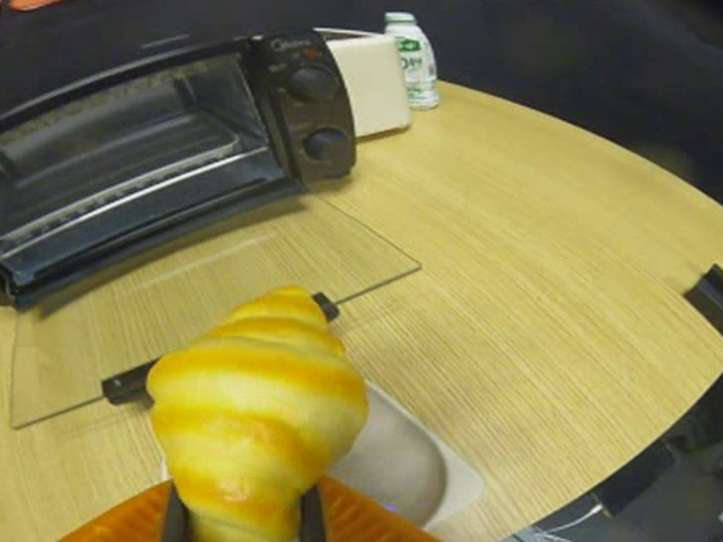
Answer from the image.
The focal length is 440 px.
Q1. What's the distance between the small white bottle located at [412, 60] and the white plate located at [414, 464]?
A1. 20.7 in.

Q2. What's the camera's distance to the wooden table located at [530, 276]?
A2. 12.9 in.

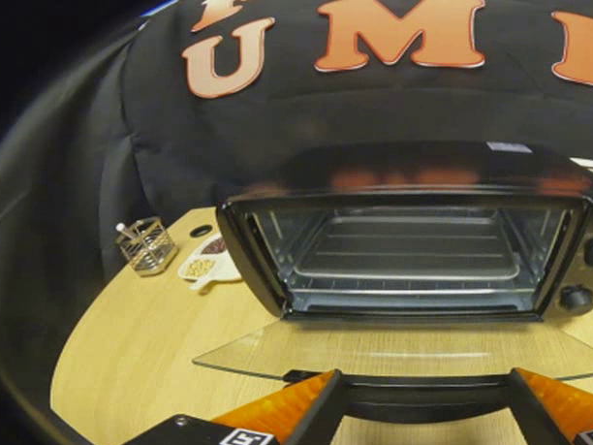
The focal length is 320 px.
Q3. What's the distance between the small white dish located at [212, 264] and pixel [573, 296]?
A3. 20.9 in.

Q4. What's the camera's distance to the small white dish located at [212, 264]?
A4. 21.7 in.

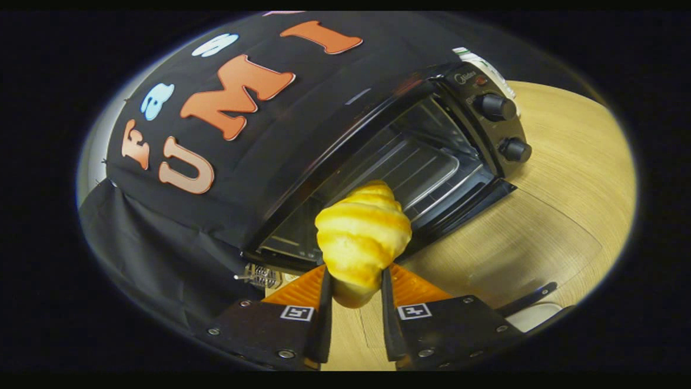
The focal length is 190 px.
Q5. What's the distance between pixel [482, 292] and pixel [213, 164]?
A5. 38.2 in.

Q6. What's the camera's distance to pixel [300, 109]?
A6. 25.3 in.

